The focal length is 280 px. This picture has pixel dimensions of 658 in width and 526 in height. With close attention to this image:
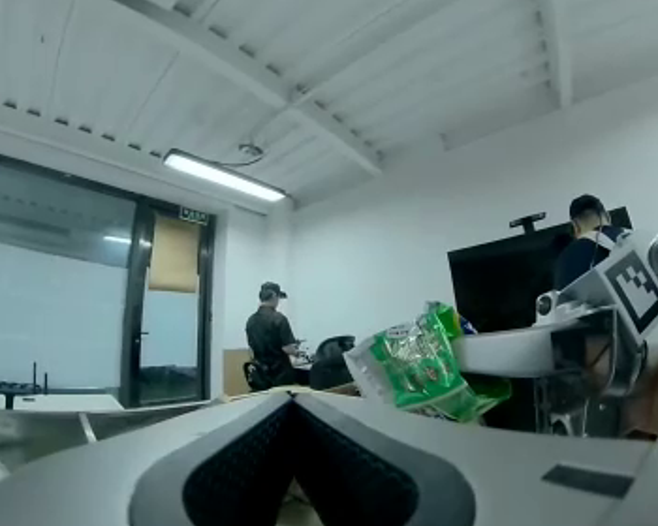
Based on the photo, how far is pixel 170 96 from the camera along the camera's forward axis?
184.1cm

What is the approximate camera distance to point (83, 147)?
76.80 inches

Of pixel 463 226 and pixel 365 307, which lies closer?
pixel 463 226

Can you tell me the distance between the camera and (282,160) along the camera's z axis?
9.801 ft

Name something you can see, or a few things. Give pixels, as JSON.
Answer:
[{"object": "packet", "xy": [422, 365]}]

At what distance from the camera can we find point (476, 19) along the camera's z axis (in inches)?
55.53

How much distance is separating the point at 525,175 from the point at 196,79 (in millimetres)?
2788

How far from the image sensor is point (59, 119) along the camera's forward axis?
170.0 centimetres

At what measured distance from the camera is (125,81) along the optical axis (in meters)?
1.579

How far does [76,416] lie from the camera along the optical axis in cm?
27.8

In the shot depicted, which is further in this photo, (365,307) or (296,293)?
(296,293)

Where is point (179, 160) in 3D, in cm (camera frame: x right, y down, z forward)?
(-110.7, -76.9, 186.3)

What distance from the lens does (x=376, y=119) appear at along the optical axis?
7.977 feet

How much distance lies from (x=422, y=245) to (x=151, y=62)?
2.722 metres

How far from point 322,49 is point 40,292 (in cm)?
314.4

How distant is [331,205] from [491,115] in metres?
2.007

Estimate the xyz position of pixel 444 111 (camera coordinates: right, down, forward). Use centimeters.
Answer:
(108.0, -136.7, 233.6)

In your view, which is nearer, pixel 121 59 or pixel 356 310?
pixel 121 59
